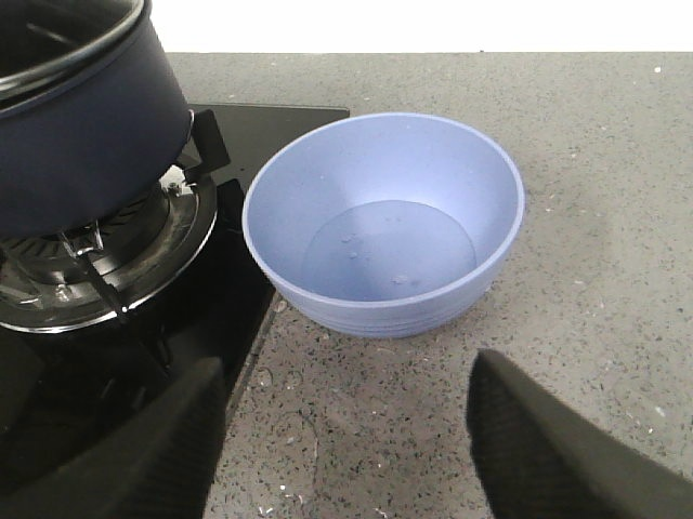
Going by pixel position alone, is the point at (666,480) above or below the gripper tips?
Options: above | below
below

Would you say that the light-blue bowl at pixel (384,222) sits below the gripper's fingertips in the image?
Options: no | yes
no

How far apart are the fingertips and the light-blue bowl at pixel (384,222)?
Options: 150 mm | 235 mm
235 mm

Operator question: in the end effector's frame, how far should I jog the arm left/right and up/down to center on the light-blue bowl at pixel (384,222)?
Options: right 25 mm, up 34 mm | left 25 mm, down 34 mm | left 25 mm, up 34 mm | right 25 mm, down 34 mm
right 25 mm, down 34 mm

